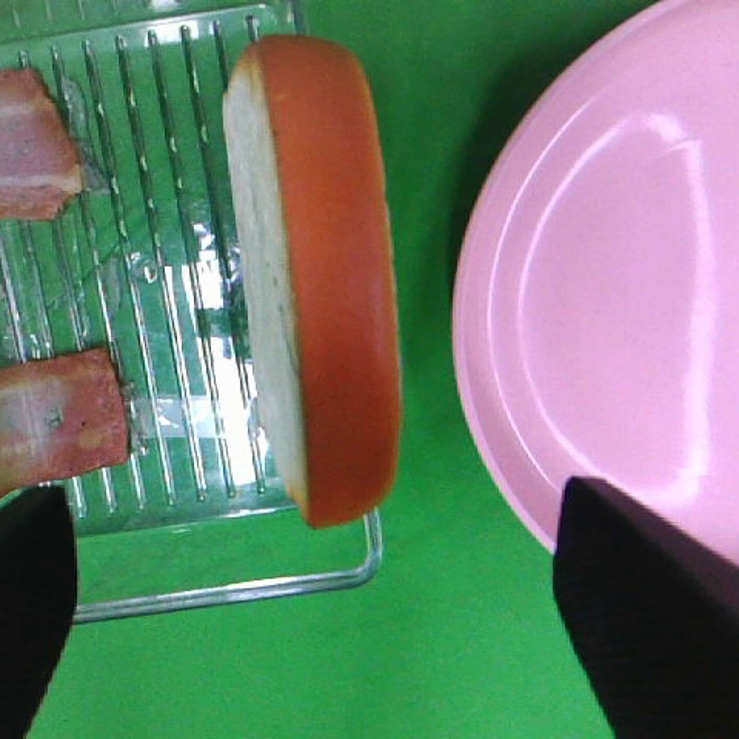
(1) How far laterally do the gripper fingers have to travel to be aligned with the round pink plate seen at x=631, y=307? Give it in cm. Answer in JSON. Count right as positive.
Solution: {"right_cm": 10.9}
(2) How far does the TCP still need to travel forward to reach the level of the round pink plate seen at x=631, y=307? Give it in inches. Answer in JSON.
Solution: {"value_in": 5.5}
